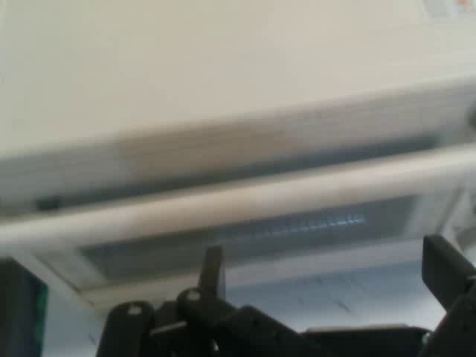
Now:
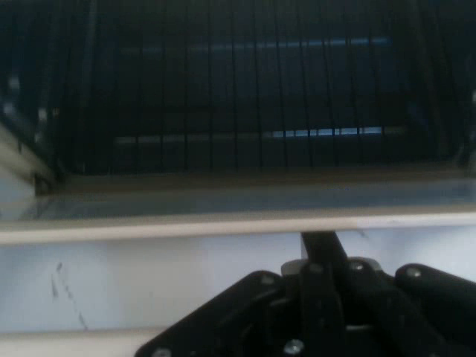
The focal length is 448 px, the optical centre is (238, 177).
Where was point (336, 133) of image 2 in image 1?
[313, 230]
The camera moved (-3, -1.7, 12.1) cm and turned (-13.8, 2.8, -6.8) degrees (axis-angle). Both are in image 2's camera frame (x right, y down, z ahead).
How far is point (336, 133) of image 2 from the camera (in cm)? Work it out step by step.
Same point in image 1: (313, 230)
Lens distortion: small
Corrected for the turn = (313, 230) rotated by (13.8, -2.8, 6.8) degrees = (290, 129)
Parallax in x = 290 - 336 = -46 px
Pixels from centre = 290 - 238 = 52 px
Depth = (focal length * move right - pixels from centre * move ahead) / parallax = (448 * (-3) - 52 * 12.1) / (-46) = (-1344 - 629.2) / (-46) = -1973.2 / (-46) = 42.9 cm
